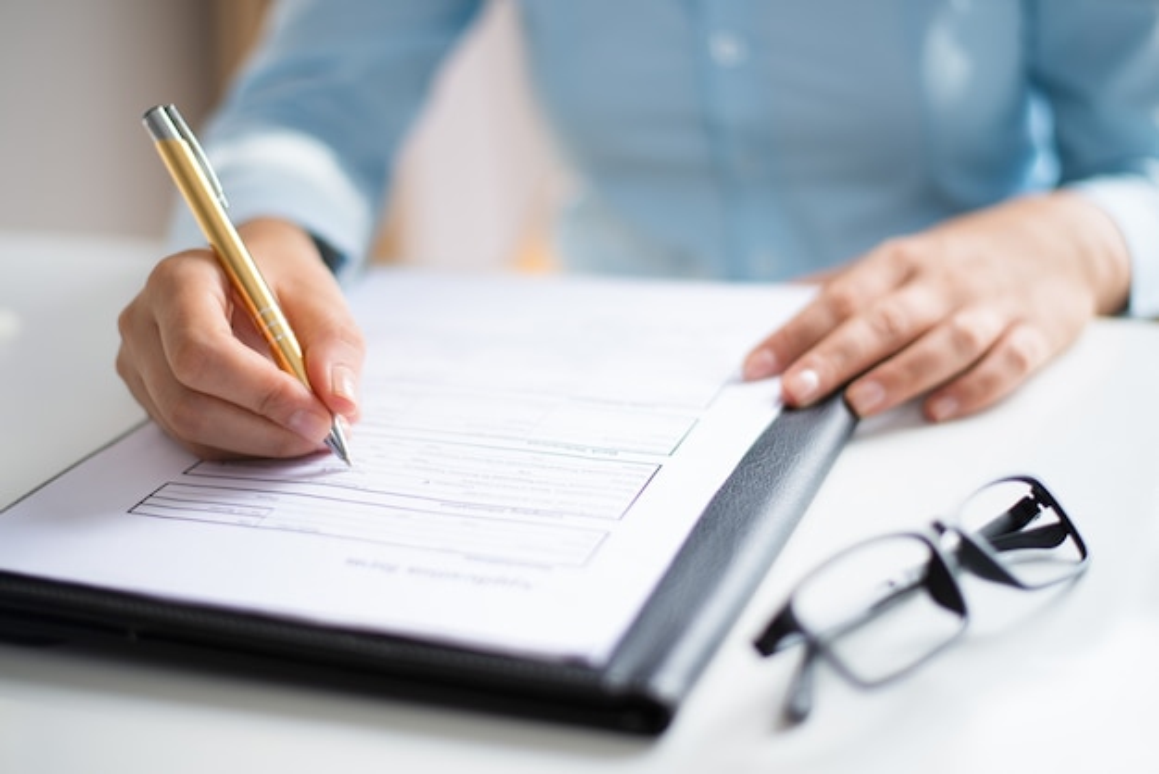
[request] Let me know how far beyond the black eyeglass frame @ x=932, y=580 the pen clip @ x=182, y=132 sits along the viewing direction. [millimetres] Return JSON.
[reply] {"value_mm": 93}
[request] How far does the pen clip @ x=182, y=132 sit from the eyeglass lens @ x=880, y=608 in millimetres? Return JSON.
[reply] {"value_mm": 284}
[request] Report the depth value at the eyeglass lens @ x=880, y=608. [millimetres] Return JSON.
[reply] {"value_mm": 558}
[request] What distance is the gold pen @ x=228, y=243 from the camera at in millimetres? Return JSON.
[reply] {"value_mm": 653}
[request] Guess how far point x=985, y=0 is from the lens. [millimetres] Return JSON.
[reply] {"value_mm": 954}
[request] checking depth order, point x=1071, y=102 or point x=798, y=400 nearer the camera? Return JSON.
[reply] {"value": "point x=798, y=400"}
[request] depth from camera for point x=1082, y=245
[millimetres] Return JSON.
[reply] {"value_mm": 821}
